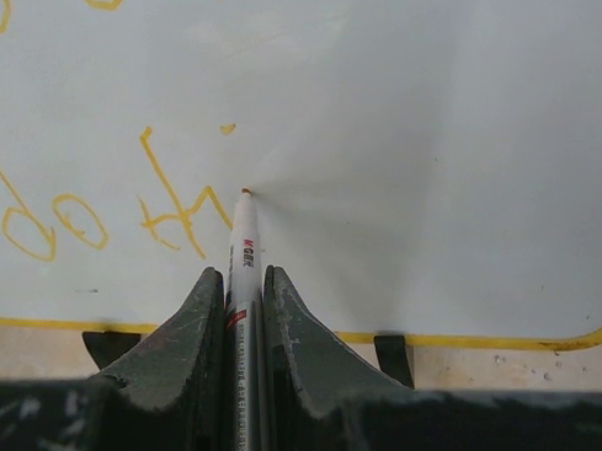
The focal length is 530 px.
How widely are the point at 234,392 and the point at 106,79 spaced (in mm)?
140

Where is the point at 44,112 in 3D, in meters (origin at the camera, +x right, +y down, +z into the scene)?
(-0.104, -0.046, 0.206)

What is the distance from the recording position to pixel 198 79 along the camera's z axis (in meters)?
0.18

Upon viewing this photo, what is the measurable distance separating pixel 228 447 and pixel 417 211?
0.13 m

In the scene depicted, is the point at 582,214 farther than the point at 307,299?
No

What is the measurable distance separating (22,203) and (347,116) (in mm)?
165

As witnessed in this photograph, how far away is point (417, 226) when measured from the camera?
19.6 centimetres

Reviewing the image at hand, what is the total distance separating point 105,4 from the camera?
0.561 ft

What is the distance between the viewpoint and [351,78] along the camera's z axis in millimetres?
167

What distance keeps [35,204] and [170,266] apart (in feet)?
0.23

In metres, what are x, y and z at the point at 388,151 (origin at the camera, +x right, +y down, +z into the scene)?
(0.029, -0.025, 0.180)

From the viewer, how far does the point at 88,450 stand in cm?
3.9

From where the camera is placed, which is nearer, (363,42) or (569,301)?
(363,42)

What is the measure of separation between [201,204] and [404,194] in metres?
0.08

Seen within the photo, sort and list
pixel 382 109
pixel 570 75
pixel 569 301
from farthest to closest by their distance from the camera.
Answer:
pixel 569 301, pixel 382 109, pixel 570 75

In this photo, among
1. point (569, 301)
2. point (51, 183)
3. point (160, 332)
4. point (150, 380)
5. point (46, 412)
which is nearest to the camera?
point (46, 412)

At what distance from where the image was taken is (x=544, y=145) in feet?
0.54

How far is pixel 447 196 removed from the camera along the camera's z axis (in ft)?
0.61

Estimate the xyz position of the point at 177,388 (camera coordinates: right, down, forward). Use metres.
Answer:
(-0.017, 0.022, 0.071)

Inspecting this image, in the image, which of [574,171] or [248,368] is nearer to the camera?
[248,368]

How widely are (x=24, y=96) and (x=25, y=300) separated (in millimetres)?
138

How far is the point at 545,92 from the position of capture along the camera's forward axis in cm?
15.5

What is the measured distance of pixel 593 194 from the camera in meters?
0.17
